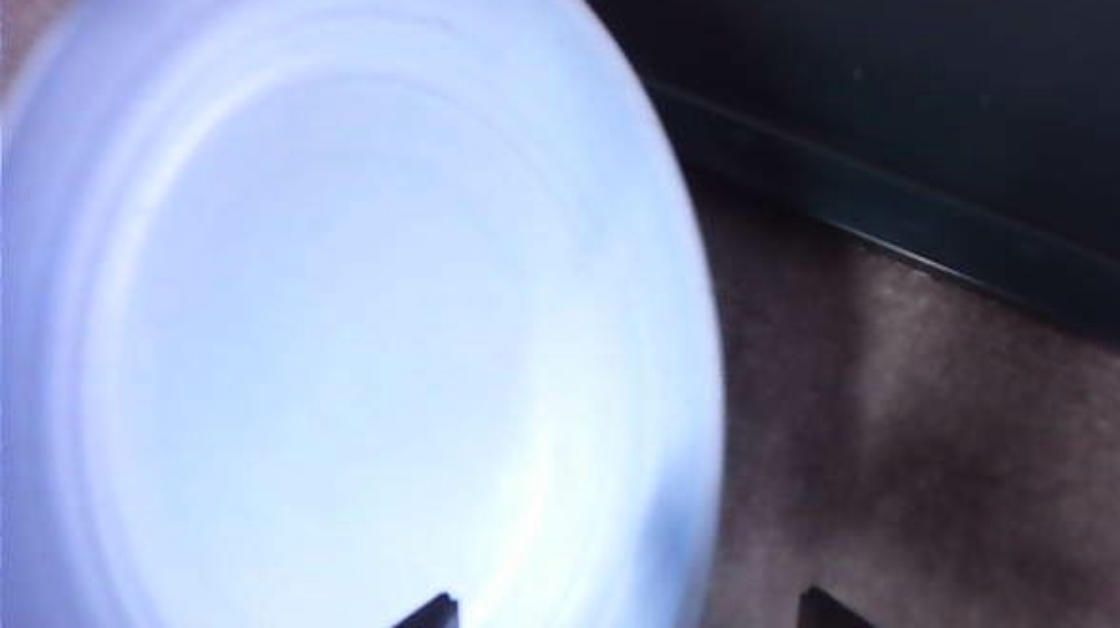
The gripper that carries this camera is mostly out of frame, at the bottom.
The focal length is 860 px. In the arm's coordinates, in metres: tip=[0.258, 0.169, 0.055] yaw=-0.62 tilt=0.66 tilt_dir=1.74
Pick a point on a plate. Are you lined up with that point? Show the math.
Plate: pixel (362, 347)
Spot straight below the gripper: (667, 607)
Offset right in the image: about -0.073 m
Offset up in the image: about 0.047 m
Image right, in the arm's axes = (cos(yaw), sin(yaw)) = (cos(-0.62), sin(-0.62)) = (0.814, -0.581)
Image up, in the arm's axes = (-sin(yaw), cos(yaw)) = (0.581, 0.814)
Move = offset right * image right + offset up * image up = -0.073 * (0.814, -0.581) + 0.047 * (0.581, 0.814) = (-0.032, 0.081) m
Target = tip + move = (0.258, 0.169) + (-0.032, 0.081) = (0.226, 0.250) m
Length of the move = sqrt((-0.032)^2 + 0.081^2) = 0.087 m
Lined up (within 0.02 m)? 0.087 >= 0.02, so no
